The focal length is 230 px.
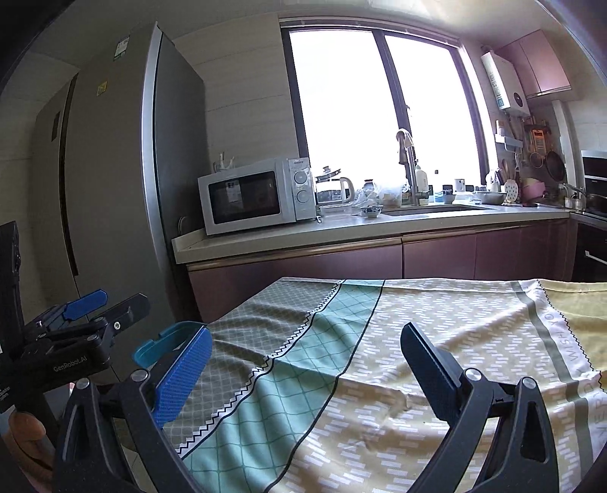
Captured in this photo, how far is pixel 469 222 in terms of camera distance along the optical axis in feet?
2.31

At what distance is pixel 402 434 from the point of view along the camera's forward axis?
5.59 inches

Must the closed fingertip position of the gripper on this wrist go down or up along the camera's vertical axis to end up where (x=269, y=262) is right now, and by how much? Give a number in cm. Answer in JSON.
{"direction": "up", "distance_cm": 3.8}

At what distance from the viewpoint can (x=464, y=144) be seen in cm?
128.0

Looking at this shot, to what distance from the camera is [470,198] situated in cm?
117.0

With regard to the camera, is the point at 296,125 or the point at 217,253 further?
the point at 296,125

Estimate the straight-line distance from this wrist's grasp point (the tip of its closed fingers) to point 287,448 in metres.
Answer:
0.12

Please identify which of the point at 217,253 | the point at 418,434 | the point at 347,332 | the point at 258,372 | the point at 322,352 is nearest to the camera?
the point at 418,434

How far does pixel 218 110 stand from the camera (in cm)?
105.8

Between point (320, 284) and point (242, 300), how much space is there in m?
0.36

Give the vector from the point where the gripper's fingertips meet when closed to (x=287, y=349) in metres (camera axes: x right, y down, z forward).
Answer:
(-0.025, 0.080, 0.168)

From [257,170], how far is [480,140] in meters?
1.72

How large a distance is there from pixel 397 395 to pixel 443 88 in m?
1.99

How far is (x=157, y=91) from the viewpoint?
0.55 meters

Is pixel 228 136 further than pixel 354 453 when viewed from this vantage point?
Yes

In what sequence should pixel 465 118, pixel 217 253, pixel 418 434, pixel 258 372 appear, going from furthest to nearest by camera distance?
pixel 465 118 → pixel 217 253 → pixel 258 372 → pixel 418 434

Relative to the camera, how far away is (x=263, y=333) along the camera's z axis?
13.33 inches

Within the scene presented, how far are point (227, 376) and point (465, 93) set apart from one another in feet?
7.30

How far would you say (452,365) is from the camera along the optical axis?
0.07 meters

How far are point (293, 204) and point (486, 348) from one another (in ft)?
2.55

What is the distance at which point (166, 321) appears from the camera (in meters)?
0.67

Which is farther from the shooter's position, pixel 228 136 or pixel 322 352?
pixel 228 136

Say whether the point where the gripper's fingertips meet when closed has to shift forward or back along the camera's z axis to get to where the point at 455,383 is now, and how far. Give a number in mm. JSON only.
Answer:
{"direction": "back", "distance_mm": 69}

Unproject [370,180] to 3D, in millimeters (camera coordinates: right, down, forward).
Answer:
(362, -459, 1211)

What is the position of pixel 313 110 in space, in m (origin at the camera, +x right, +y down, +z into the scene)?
(0.053, -0.938, 1.210)

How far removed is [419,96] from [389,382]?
69.83 inches

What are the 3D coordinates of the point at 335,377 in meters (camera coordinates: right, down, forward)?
(0.033, 0.123, 0.228)
